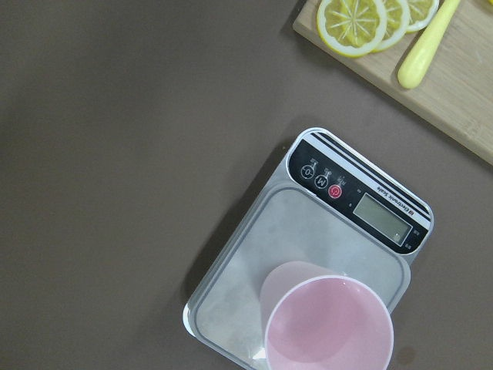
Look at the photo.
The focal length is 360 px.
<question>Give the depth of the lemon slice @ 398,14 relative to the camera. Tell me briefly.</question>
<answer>The camera is 30.1 cm from the lemon slice @ 398,14.</answer>
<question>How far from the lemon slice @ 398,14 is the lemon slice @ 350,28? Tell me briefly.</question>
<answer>The distance is about 4.4 cm.</answer>
